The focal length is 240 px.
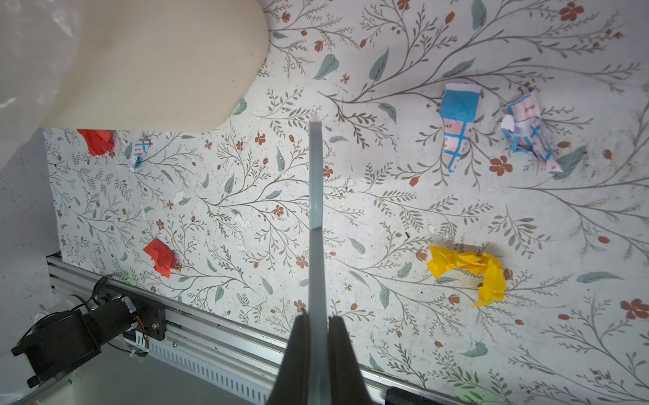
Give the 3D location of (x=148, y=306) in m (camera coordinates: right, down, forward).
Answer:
(-0.334, 0.185, 0.447)

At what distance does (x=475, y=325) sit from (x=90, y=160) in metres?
0.693

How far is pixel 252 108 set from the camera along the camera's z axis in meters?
0.317

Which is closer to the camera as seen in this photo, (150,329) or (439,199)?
(439,199)

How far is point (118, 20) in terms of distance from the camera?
0.152 meters

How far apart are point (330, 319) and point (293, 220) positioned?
0.784 feet

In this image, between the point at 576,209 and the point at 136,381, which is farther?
the point at 136,381

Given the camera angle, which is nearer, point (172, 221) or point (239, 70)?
point (239, 70)

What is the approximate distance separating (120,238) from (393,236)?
0.522 m

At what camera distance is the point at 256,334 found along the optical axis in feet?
1.243

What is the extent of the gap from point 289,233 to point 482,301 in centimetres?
23.3

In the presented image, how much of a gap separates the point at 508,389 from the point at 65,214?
844mm

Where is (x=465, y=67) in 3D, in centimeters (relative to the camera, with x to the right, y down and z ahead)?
(13.8, -12.4, 22.9)

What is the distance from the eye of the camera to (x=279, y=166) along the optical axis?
1.039 ft

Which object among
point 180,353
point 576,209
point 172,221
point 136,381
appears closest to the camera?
point 576,209

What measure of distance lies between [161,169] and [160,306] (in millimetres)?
244

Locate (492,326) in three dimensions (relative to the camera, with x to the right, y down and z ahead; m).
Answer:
(0.181, 0.125, 0.260)

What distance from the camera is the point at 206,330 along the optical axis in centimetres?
41.9

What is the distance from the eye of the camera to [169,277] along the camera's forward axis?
405 mm

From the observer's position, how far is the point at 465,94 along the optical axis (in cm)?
21.5

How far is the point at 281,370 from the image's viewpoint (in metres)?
0.067

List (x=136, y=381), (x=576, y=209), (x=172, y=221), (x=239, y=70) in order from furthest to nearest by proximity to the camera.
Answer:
(x=136, y=381) > (x=172, y=221) > (x=239, y=70) > (x=576, y=209)

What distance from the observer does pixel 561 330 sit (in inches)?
9.40
